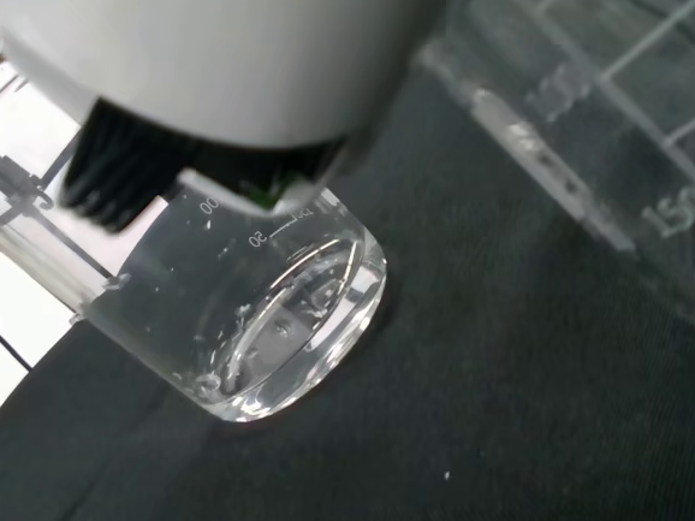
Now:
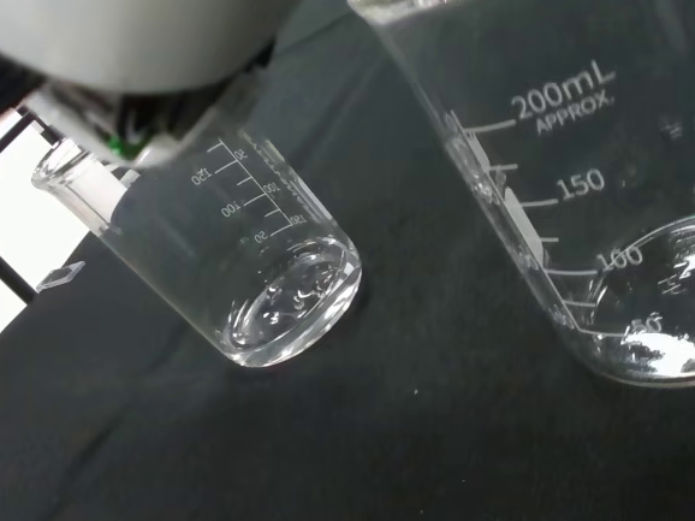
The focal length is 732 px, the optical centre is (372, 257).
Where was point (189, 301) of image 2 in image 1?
[151, 333]
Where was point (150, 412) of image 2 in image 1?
[126, 482]
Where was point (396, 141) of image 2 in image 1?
[435, 104]
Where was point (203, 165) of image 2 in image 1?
hidden
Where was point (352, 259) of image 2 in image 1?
[373, 259]
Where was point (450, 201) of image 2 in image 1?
[506, 165]
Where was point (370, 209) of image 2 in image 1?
[402, 192]
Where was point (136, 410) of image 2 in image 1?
[112, 480]
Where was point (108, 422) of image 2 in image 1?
[83, 496]
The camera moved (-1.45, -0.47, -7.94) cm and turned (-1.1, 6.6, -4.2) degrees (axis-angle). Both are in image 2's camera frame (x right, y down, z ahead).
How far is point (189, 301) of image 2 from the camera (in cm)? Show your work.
Same point in image 1: (151, 333)
Lens distortion: small
Without the rotation = (151, 333) rotated by (1.1, -6.6, 4.2) degrees = (51, 302)
Disparity in x = 51 − 189 = -138 px
Pixels from centre = 51 − 372 = -321 px
Depth = (focal length × move right − pixels from centre × move ahead) ÷ disparity = (732 × (-1.45) − (-321) × (-7.94)) ÷ (-138) = (-1061.4 − 2548.74) ÷ (-138) = -3610.14 ÷ (-138) = 26.2 cm
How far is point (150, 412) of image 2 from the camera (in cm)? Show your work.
Same point in image 1: (126, 482)
Lens distortion: small
Without the rotation = (126, 482) rotated by (1.1, -6.6, 4.2) degrees = (13, 455)
Disparity in x = 13 − 150 = -137 px
Pixels from centre = 13 − 372 = -359 px
Depth = (focal length × move right − pixels from centre × move ahead) ÷ disparity = (732 × (-1.45) − (-359) × (-7.94)) ÷ (-137) = (-1061.4 − 2850.46) ÷ (-137) = -3911.86 ÷ (-137) = 28.6 cm
